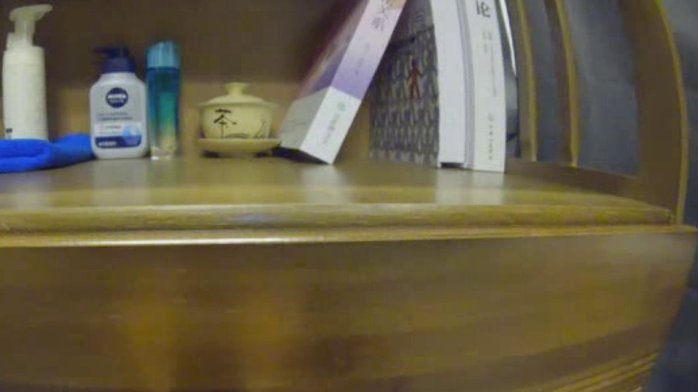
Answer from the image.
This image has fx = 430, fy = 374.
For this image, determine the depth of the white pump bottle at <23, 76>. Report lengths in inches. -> 12.5
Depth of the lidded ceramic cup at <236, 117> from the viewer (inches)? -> 15.6
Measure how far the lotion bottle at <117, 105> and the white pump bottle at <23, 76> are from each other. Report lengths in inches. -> 4.2
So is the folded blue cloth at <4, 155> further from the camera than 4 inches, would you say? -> Yes.
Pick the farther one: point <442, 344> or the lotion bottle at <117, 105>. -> lotion bottle at <117, 105>
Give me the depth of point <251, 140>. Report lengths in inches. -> 16.0
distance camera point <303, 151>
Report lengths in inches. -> 13.7
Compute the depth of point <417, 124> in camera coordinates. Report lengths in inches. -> 16.0
